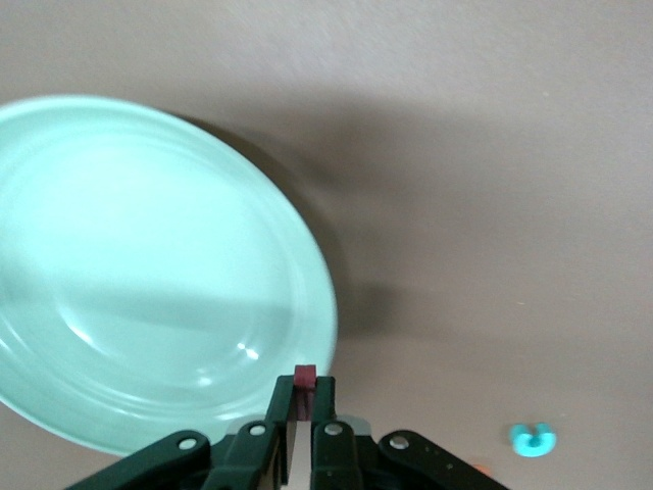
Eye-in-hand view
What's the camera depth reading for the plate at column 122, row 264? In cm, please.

20.0

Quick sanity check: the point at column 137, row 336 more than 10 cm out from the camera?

Yes.

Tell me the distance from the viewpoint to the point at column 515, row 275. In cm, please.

20.5

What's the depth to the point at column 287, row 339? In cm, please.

20.8

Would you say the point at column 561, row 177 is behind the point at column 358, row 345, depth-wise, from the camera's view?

No.

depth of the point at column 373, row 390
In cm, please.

23.8

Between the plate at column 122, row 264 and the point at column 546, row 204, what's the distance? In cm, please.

21.2

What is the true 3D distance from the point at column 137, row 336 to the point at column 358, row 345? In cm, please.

12.3

